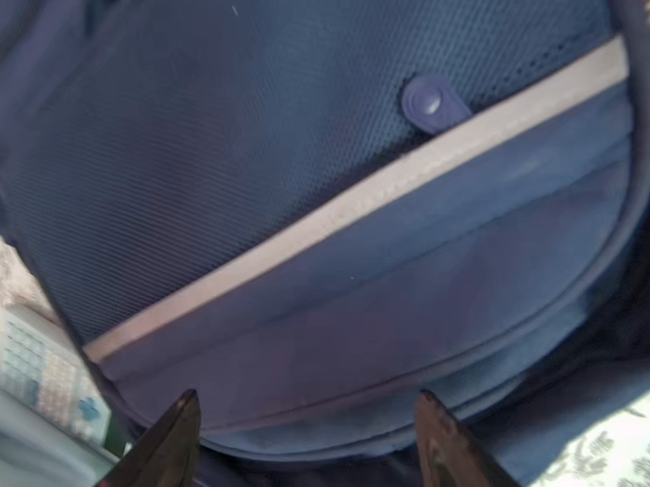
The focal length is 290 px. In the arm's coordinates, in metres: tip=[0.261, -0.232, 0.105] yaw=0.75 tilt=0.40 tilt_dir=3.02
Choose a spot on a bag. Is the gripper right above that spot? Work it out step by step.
Bag: at (340, 187)
Going straight down, the gripper lands at: (317, 376)
Offset right in the image ≈ 0.008 m
Offset up in the image ≈ 0.065 m
Image right, in the arm's axes = (cos(yaw), sin(yaw)) = (cos(0.75), sin(0.75)) = (0.732, 0.682)
Image up, in the arm's axes = (-sin(yaw), cos(yaw)) = (-0.682, 0.732)
Move = offset right * image right + offset up * image up = 0.008 * (0.732, 0.682) + 0.065 * (-0.682, 0.732) = (-0.038, 0.053) m
Target = tip + move = (0.261, -0.232) + (-0.038, 0.053) = (0.223, -0.179) m
Distance to move = sqrt((-0.038)^2 + 0.053^2) = 0.065 m
Lined up (within 0.02 m)? 0.065 >= 0.02, so no
